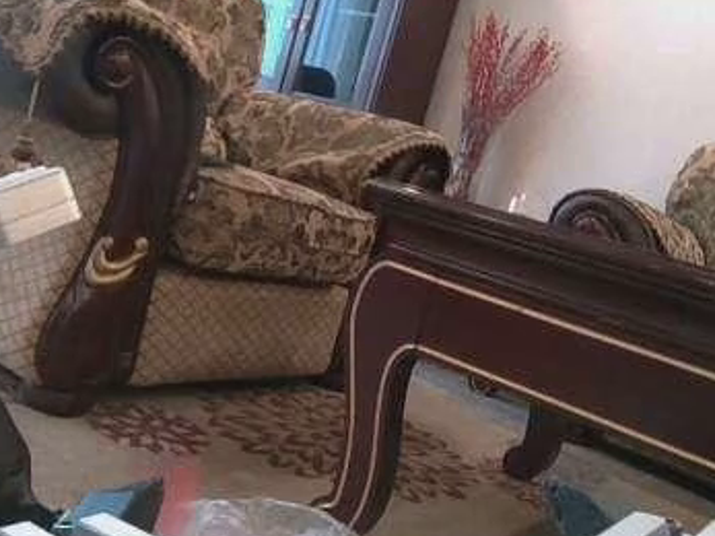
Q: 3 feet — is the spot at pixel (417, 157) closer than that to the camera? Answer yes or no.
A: No
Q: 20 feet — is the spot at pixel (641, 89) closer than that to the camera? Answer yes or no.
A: Yes
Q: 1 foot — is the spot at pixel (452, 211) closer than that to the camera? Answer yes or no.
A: No
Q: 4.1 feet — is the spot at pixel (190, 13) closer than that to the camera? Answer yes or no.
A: No
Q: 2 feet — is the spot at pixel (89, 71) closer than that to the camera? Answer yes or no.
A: No
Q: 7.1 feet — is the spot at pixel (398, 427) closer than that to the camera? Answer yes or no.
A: Yes
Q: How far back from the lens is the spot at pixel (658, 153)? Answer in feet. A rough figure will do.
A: 10 feet
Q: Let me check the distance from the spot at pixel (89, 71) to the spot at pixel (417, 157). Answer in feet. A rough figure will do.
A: 3 feet
